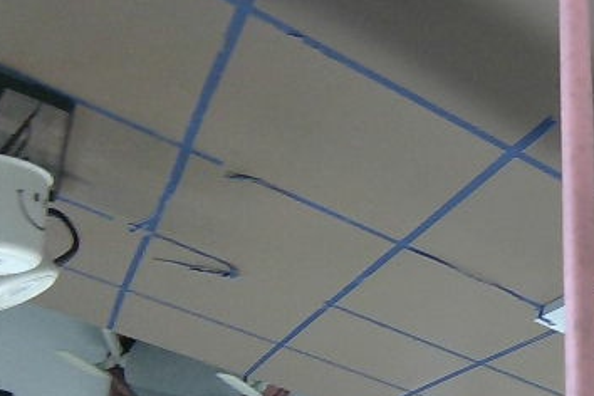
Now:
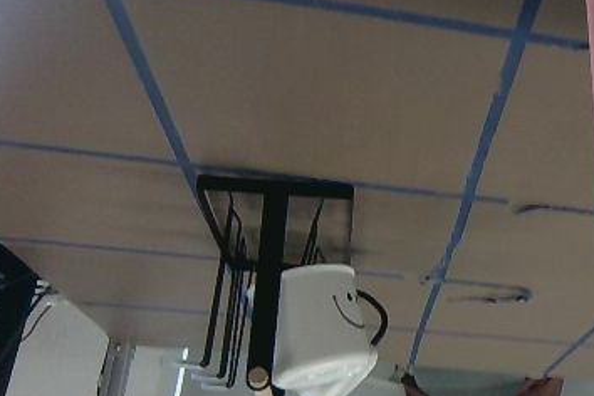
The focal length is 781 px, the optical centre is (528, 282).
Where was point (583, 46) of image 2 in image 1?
[295, 33]
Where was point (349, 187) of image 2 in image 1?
[70, 101]
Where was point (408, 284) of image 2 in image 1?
[116, 228]
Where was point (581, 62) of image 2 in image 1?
[293, 48]
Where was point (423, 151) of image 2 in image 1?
[147, 87]
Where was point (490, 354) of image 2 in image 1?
[193, 336]
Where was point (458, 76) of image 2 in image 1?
[187, 24]
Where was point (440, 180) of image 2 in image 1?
[160, 122]
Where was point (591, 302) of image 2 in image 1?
[294, 298]
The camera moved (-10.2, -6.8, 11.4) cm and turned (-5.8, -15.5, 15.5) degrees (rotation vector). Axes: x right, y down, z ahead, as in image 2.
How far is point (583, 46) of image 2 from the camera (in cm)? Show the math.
Match in image 1: (295, 33)
Lens distortion: small
With the camera's turn undone = (295, 33) rotated by (5.8, 15.5, -15.5) degrees = (440, 2)
Disparity in x = 440 - 583 = -143 px
Pixels from centre = 440 - 528 = -88 px
Depth = (focal length × move right - pixels from centre × move ahead) / disparity = (781 × (-10.2) - (-88) × 11.4) / (-143) = (-7966.2 - (-1003.2)) / (-143) = -6963 / (-143) = 48.7 cm
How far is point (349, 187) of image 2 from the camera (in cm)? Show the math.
Match in image 1: (70, 101)
Lens distortion: small
With the camera's turn undone = (70, 101) rotated by (5.8, 15.5, -15.5) degrees = (275, 134)
Disparity in x = 275 - 349 = -74 px
Pixels from centre = 275 - 528 = -253 px
Depth = (focal length × move right - pixels from centre × move ahead) / disparity = (781 × (-10.2) - (-253) × 11.4) / (-74) = (-7966.2 - (-2884.2)) / (-74) = -5082 / (-74) = 68.7 cm
